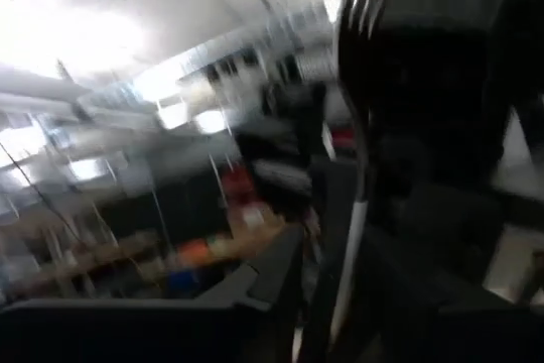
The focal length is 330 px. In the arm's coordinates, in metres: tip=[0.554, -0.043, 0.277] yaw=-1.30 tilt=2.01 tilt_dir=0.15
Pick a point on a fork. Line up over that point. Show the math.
Fork: at (354, 227)
Going straight down, the gripper lands at: (341, 259)
Error right in the picture ~ 0.006 m
Error up in the picture ~ 0.000 m
Picture right, in the arm's axes = (cos(yaw), sin(yaw)) = (cos(-1.30), sin(-1.30)) = (0.267, -0.964)
Picture up, in the arm's axes = (-sin(yaw), cos(yaw)) = (0.964, 0.267)
Move = error right * picture right + error up * picture up = 0.006 * (0.267, -0.964) + 0.000 * (0.964, 0.267) = (0.002, -0.006) m
New position = tip + move = (0.554, -0.043) + (0.002, -0.006) = (0.556, -0.049) m
Distance to move = sqrt(0.002**2 + (-0.006)**2) = 0.006 m
Lined up before the move (within 0.02 m)? 0.006 < 0.02, so yes
